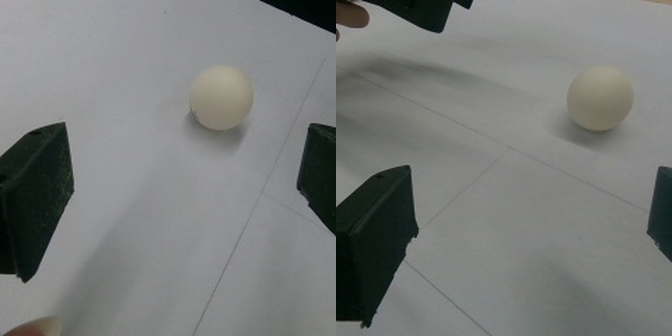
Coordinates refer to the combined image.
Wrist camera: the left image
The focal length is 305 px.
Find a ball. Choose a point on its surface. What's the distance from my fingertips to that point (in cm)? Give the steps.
Where the fingertips would meet: pixel (179, 155), depth ≈ 10.8 cm
Ball: pixel (220, 95), depth ≈ 17.4 cm
Ahead = object depth - fingertip depth = 17.4 - 10.8 = 6.6 cm
Right of the fingertips ≈ 2.6 cm
Down from the fingertips ≈ -3.7 cm
Total distance = √(ahead² + right² + down²) = √(6.6² + 2.6² + (-3.7)²) = 8.0 cm
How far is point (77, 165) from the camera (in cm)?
16.8
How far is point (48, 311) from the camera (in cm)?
12.3
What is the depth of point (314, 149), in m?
0.09
